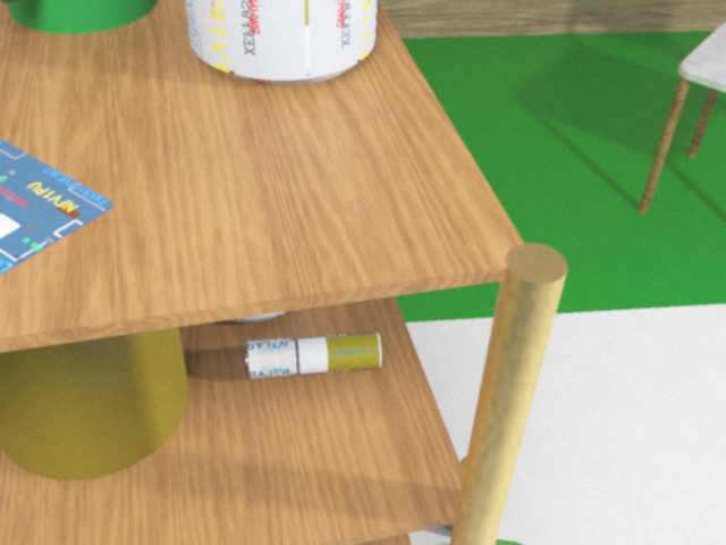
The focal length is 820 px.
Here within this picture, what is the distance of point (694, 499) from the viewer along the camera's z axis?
33.92 inches

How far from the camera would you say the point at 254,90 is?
0.334 metres

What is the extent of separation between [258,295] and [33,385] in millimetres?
126

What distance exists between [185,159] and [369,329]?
0.551 feet

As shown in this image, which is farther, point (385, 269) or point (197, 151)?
point (197, 151)

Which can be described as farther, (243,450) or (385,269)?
(243,450)

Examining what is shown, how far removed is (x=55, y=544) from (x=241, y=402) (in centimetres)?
10.1

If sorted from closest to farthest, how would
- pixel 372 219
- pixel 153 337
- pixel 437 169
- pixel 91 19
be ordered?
pixel 372 219 → pixel 437 169 → pixel 153 337 → pixel 91 19

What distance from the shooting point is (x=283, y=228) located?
26.6cm

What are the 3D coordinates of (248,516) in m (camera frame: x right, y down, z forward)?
(-0.048, 0.103, 0.346)

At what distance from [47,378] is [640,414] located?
2.561ft

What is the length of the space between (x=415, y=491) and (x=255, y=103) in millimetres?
179

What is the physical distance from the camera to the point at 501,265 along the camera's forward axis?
10.09 inches

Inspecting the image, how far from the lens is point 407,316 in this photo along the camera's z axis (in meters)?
2.023

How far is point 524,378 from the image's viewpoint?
28.0cm

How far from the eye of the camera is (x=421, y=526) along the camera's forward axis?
1.140ft

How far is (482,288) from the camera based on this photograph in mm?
2107

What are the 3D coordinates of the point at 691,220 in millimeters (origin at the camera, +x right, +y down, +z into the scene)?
(947, -149, 2354)

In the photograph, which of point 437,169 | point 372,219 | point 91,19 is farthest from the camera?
point 91,19

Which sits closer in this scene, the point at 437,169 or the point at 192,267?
the point at 192,267

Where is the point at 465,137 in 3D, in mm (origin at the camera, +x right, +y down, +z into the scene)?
(333, -436, 2650)

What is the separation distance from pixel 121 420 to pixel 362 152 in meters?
0.152

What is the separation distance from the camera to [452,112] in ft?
9.073
